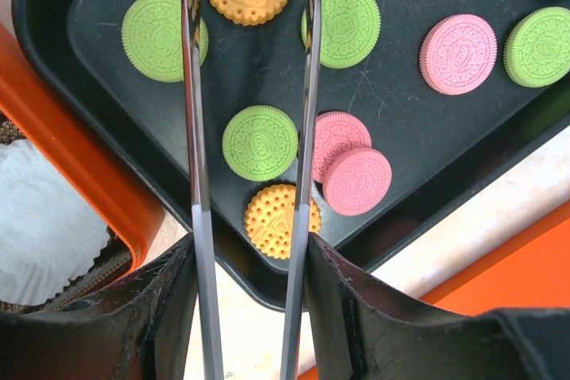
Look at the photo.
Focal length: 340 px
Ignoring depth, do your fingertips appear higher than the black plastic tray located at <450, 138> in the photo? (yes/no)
No

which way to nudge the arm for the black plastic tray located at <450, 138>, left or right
Right

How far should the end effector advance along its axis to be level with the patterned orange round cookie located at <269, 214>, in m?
0.047 m

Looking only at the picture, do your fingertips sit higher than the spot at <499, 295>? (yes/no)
Yes

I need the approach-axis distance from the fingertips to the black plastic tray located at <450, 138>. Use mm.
88 mm

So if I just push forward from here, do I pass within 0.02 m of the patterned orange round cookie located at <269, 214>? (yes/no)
No

